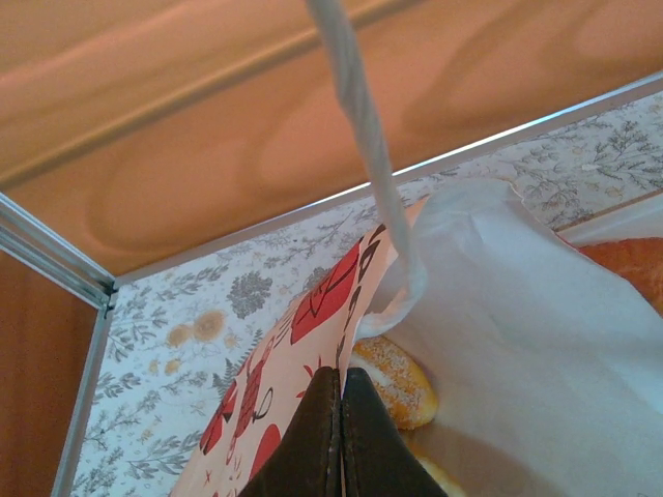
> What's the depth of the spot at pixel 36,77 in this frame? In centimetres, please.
The spot at pixel 36,77 sits about 38.8 cm away.
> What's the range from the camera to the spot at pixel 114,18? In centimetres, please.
Maybe 36.2 cm.
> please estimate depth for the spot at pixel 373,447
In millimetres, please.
It's 59 mm away.
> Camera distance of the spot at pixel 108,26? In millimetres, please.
Maybe 366 mm.
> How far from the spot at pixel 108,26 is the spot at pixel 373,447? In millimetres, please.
~439 mm
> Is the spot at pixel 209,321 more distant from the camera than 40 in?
no
